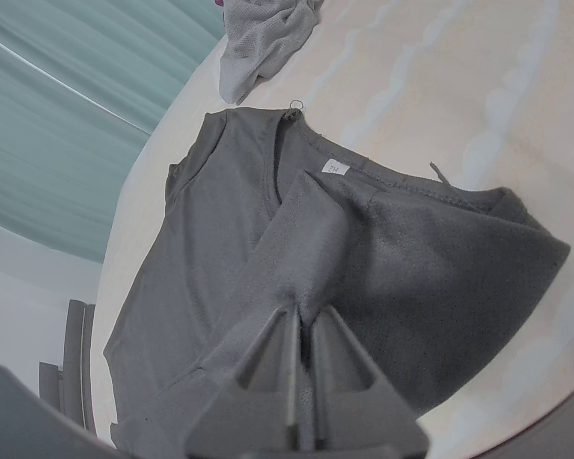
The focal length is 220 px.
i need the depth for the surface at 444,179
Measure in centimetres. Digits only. 9.3
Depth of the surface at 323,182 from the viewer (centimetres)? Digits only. 12.9
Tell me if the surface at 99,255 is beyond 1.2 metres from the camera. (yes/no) Yes
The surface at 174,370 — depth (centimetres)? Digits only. 19.7
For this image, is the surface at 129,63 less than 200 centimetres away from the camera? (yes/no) Yes
